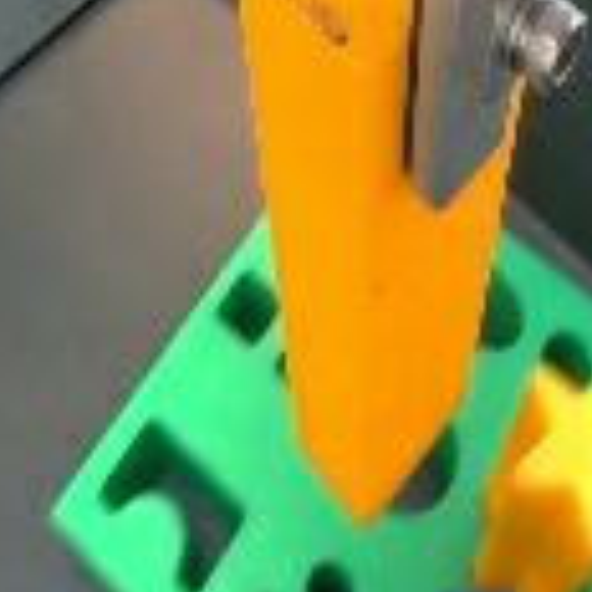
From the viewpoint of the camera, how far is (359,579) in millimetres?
363

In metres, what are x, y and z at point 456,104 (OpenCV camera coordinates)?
(0.027, -0.024, 0.131)

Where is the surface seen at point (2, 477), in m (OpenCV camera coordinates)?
(-0.157, 0.072, 0.440)

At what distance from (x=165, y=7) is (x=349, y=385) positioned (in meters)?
0.417

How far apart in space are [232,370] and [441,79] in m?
0.289

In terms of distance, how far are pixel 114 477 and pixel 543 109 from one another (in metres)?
0.284

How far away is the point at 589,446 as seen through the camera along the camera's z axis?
10.91 inches

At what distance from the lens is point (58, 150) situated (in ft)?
1.708

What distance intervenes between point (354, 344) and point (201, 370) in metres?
0.228

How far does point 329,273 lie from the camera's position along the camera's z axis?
0.177 metres

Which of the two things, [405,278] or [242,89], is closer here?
[405,278]

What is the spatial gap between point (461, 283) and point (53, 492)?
29.8 centimetres

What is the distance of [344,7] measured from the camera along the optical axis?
12.8 cm

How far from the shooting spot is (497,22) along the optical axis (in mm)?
109

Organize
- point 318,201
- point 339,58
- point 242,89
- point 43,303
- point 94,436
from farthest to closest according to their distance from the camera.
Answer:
point 242,89, point 43,303, point 94,436, point 318,201, point 339,58

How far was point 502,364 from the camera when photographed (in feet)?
1.314

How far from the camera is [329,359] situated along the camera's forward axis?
20.5 centimetres

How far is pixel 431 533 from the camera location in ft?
1.213

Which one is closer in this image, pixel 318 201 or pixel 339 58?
pixel 339 58

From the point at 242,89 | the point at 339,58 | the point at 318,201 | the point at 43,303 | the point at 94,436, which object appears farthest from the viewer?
the point at 242,89

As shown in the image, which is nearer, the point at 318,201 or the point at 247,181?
the point at 318,201

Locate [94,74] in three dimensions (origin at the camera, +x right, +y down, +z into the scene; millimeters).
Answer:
(-137, -114, 544)

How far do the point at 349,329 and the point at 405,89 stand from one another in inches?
2.34
